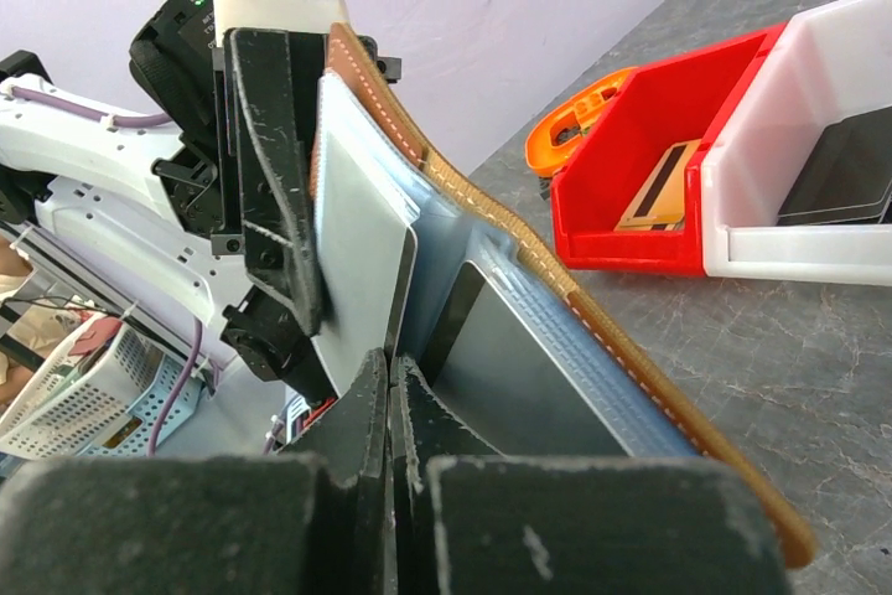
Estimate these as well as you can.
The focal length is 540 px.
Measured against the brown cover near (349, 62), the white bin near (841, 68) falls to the right in the image.
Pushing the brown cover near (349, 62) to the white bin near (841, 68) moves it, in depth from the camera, farther
